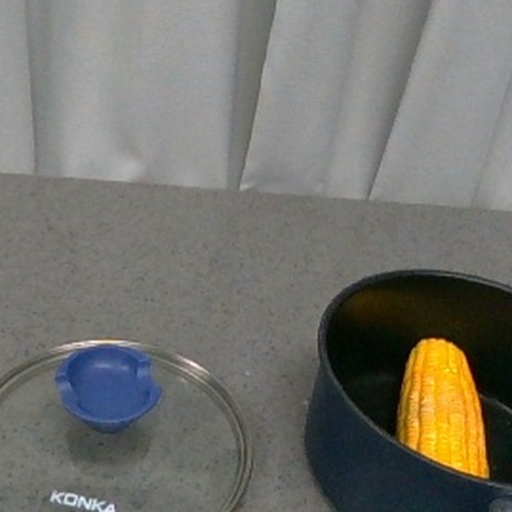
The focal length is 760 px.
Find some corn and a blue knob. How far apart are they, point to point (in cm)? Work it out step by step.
Corn: at (440, 406), depth: about 42.3 cm
Blue knob: at (107, 387), depth: about 43.6 cm
Difference in the image plane: about 18.7 cm
Depth difference = 43.6 - 42.3 = 1.3 cm
Straight-line distance = sqrt(difference in the image plane^2 + depth difference^2) = sqrt(18.7^2 + 1.3^2) = 18.7 cm
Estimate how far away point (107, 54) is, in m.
0.670
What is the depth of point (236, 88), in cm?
68.2
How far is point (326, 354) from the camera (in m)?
0.415
